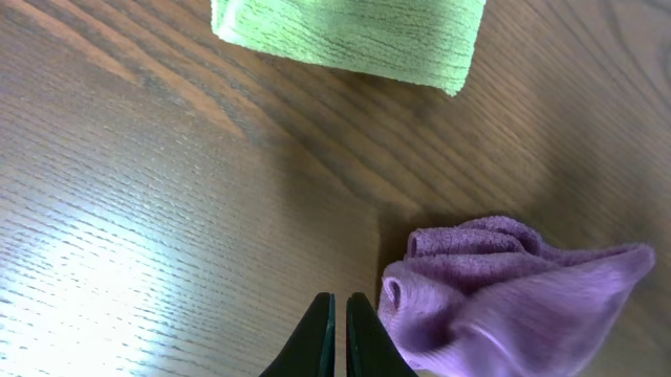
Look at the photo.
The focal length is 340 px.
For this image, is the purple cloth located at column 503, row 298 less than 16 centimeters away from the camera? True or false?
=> false
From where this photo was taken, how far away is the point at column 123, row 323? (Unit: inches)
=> That's 7.3 inches.
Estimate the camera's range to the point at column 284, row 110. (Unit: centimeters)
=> It's roughly 20.6 centimeters from the lens.
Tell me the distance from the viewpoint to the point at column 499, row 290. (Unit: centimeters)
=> It's roughly 21.1 centimeters from the lens.
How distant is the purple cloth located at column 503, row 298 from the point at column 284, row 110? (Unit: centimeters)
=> About 17.8 centimeters.
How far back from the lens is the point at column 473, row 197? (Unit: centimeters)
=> I'd estimate 25.4 centimeters.
